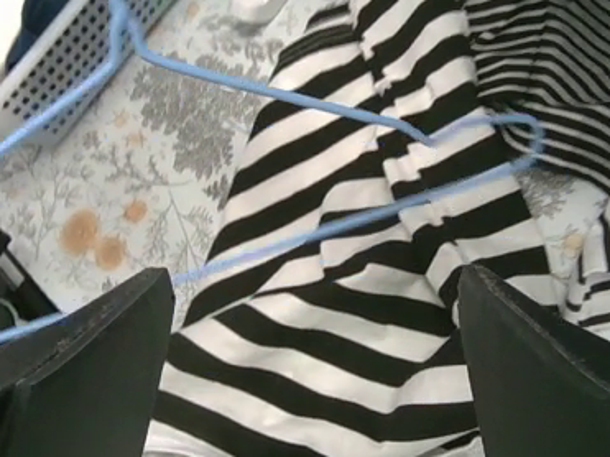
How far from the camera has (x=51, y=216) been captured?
0.56 metres

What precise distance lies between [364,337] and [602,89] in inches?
8.56

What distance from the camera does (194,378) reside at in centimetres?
41.3

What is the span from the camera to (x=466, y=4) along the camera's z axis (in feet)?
1.43

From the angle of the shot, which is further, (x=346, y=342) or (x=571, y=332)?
(x=346, y=342)

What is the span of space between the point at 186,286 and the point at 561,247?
0.27 metres

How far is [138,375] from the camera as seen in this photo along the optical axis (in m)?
0.13

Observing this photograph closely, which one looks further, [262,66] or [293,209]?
[262,66]

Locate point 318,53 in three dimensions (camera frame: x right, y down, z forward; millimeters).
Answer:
(10, -134, 488)

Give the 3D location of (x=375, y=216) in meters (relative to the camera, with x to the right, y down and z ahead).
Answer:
(0.046, -0.008, 0.417)

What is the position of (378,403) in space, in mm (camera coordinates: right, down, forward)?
(44, 103, 384)

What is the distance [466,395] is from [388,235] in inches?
4.41

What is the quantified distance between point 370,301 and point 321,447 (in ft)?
0.29

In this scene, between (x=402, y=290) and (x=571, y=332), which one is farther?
(x=402, y=290)

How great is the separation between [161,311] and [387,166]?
0.29m

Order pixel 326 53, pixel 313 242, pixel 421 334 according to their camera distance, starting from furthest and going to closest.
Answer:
pixel 326 53 > pixel 313 242 > pixel 421 334

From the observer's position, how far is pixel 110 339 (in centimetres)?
10.9

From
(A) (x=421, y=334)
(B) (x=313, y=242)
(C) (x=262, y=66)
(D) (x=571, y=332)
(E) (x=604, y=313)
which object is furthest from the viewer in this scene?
(C) (x=262, y=66)

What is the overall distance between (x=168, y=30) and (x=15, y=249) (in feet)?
0.77

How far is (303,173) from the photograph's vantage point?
475 mm

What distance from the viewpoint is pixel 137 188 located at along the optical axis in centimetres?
53.6

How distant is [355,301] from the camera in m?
0.39

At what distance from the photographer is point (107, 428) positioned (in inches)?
4.28
